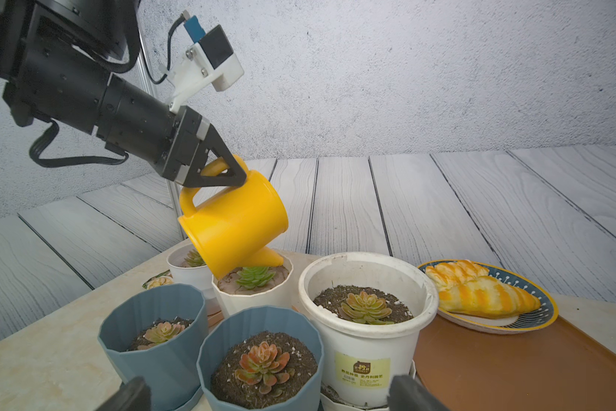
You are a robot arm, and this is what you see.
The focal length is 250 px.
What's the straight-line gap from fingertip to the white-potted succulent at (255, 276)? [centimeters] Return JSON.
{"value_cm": 30.6}
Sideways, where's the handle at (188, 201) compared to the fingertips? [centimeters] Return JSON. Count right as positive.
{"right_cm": -10.1}
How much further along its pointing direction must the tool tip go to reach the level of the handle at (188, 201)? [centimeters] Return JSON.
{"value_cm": 21.6}
